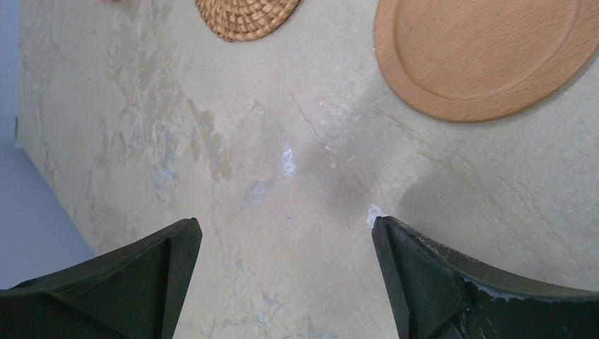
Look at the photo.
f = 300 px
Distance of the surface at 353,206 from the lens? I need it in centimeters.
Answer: Roughly 18.7 cm
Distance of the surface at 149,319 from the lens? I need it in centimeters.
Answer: Roughly 10.1 cm
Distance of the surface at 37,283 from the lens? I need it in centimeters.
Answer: Roughly 7.1 cm
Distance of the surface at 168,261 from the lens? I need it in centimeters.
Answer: Roughly 11.4 cm
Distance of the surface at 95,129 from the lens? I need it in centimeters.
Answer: Roughly 34.8 cm
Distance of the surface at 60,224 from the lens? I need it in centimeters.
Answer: Roughly 46.0 cm
